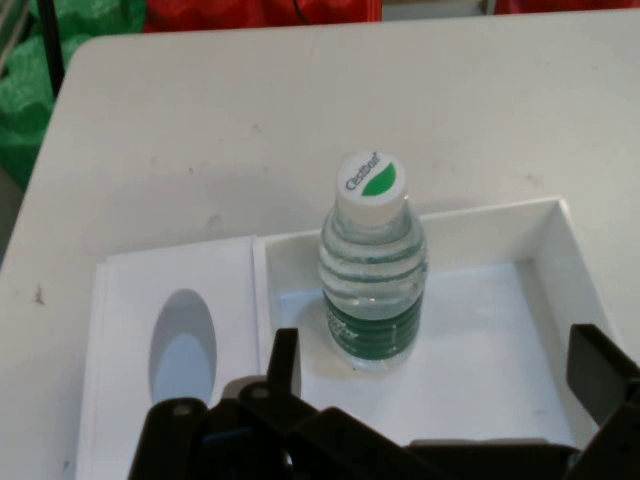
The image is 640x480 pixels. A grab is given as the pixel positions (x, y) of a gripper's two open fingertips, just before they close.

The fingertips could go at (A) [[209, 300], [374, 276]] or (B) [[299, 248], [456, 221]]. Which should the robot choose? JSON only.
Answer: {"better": "B", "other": "misses"}

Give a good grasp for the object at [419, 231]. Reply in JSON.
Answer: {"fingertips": [[294, 231], [450, 229]]}

